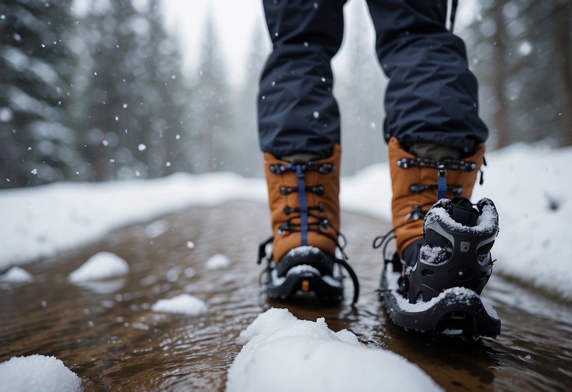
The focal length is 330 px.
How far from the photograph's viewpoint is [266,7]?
144cm

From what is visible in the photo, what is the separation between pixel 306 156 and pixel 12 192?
9.65 metres

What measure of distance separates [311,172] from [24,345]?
1.13 metres

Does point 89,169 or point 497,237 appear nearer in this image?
point 497,237

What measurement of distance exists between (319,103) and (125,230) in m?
4.58

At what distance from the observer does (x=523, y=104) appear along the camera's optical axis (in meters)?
14.0

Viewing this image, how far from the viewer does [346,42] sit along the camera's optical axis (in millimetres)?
26671

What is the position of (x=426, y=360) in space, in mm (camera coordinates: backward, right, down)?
(-769, 324, 382)

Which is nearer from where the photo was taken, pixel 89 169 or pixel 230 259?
pixel 230 259

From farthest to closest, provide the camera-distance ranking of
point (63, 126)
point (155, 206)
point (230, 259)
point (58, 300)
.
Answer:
point (63, 126) > point (155, 206) > point (230, 259) > point (58, 300)

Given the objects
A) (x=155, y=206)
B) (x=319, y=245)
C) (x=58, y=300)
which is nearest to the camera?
(x=319, y=245)

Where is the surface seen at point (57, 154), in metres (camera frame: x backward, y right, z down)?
(-12.43, -8.73, -1.60)

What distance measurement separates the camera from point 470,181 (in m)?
1.08

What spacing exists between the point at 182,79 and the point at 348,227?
23.2 meters

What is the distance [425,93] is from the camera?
1.06 metres

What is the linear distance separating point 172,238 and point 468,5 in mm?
9661

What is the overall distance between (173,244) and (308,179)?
8.16 ft

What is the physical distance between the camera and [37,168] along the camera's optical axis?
12.4 metres

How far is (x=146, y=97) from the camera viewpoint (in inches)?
787

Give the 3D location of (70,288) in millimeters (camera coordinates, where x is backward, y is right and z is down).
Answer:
(-1899, -1251, 541)

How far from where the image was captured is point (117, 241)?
388cm

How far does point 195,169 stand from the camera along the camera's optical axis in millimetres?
28908

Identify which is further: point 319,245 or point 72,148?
point 72,148
